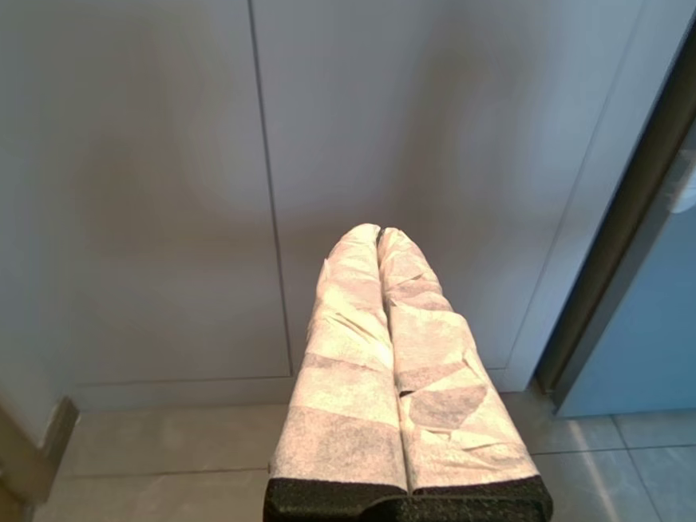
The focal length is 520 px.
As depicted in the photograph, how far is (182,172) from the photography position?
0.74 metres

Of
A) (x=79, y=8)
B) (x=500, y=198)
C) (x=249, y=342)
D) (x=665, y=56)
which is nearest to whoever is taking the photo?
(x=79, y=8)

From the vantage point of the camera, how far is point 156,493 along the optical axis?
3.394 ft

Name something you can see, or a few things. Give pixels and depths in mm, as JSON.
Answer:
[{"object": "tiled floor", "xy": [179, 460], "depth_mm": 1083}]

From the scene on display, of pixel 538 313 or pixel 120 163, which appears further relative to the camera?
pixel 538 313

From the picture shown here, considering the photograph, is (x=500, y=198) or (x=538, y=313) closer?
(x=500, y=198)

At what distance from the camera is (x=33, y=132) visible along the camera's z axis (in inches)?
26.29

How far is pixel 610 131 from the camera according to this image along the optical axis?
2.492ft

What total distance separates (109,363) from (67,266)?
27.2cm

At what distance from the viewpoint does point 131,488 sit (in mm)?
1039

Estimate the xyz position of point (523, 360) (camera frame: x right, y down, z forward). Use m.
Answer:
(0.370, 0.210, 1.134)

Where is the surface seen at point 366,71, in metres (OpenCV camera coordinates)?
(0.021, -0.236, 0.662)

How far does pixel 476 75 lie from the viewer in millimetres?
680

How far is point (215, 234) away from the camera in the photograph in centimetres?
82.1

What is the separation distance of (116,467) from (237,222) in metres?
0.63

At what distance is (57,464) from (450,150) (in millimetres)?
973

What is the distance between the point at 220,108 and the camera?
0.68 meters

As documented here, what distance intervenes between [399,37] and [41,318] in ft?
2.47
